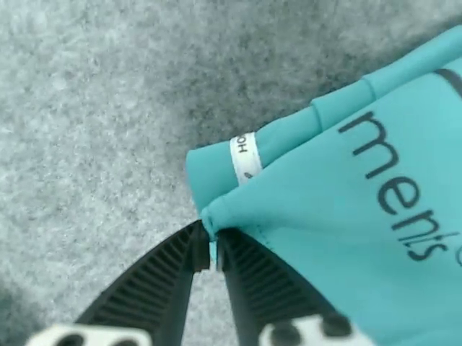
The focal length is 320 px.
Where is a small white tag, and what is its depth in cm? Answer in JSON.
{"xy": [245, 154], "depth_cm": 12.3}
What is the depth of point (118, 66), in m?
0.137
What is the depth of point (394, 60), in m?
0.128
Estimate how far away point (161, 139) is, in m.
0.142
